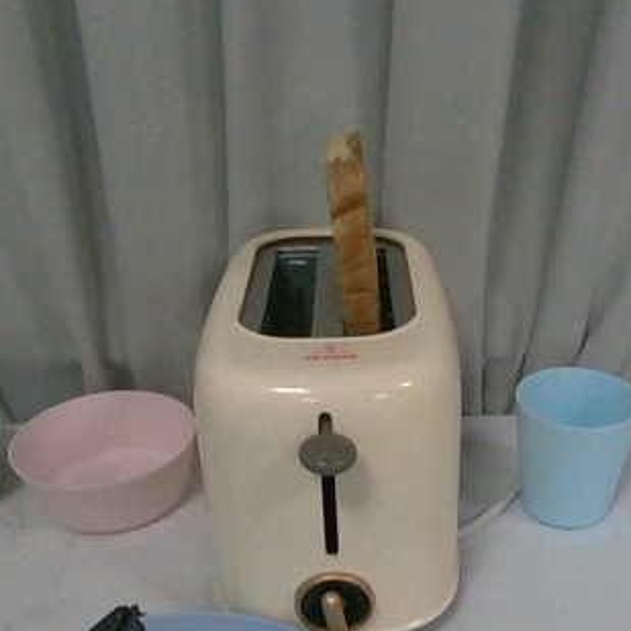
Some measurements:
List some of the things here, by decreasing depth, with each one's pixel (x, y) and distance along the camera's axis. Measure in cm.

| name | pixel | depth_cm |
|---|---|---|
| pink bowl | [99, 462] | 57.8 |
| bread slice | [352, 227] | 40.8 |

